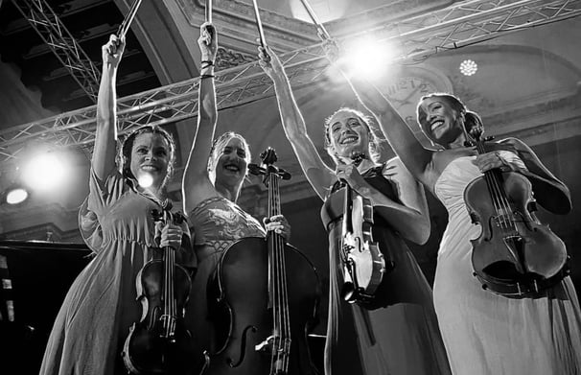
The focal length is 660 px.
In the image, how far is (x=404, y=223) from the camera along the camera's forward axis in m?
2.21

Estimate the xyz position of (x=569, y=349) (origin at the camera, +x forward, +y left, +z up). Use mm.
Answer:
(1665, -705, -410)

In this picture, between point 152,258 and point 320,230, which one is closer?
point 152,258

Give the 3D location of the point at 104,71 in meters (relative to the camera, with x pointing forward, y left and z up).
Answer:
(2.65, 0.75, 0.47)

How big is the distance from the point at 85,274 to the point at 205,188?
67cm

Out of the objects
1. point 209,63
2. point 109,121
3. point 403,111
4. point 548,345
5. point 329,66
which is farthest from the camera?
point 403,111

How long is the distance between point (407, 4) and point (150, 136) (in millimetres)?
4041

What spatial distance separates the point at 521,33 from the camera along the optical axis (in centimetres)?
583

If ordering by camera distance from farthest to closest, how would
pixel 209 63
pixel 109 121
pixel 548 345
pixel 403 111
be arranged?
pixel 403 111 → pixel 209 63 → pixel 109 121 → pixel 548 345

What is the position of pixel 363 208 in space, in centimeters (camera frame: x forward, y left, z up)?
(204, -23, -7)

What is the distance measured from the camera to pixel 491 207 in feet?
5.97

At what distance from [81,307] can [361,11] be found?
4667 millimetres

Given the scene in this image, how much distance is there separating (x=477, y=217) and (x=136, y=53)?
4.88 metres

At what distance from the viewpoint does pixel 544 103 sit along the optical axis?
227 inches

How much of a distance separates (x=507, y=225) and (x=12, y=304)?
2283 millimetres

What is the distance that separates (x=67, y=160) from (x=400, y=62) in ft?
10.1

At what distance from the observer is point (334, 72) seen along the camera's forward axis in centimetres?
520

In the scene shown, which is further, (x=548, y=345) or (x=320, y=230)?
(x=320, y=230)

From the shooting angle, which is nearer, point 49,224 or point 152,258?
point 152,258

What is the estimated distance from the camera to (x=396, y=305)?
1979 mm

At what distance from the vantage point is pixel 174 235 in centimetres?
219

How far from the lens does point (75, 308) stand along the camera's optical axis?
209cm

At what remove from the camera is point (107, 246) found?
2.26 metres
